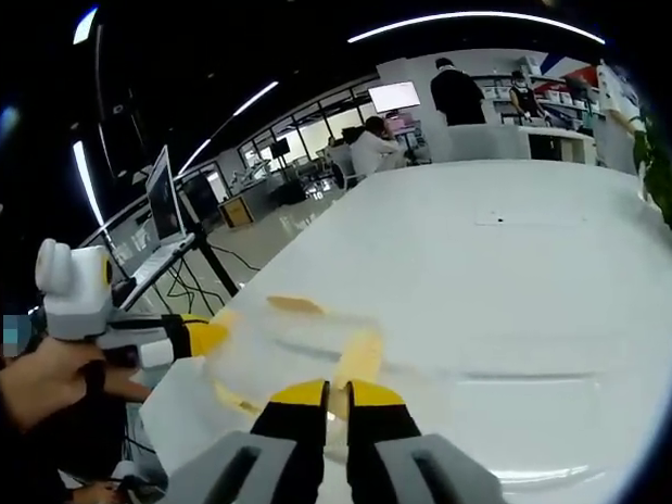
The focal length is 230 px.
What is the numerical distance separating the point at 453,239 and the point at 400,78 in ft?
15.44

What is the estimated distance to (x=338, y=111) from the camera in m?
4.68

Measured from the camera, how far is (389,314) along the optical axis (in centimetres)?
26.4

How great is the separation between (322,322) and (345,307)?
36mm

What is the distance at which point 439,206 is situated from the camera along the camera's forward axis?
18.97 inches

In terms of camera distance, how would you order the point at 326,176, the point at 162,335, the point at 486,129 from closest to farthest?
the point at 162,335 → the point at 486,129 → the point at 326,176

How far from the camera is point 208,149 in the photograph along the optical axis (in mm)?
4941

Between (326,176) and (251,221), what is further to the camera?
(326,176)

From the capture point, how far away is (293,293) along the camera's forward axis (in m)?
0.38

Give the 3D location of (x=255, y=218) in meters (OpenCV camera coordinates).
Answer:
(-1.560, -0.661, 4.242)

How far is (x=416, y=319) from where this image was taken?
9.49 inches

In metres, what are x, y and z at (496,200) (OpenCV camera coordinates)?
(0.364, -0.125, 0.418)

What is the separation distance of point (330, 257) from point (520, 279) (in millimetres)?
334

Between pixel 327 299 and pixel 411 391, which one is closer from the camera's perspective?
pixel 411 391

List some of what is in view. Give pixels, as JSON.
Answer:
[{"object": "container", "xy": [290, 344]}]

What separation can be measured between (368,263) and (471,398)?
0.883 ft

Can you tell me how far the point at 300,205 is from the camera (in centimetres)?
410.9

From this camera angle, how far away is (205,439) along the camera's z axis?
0.543 feet
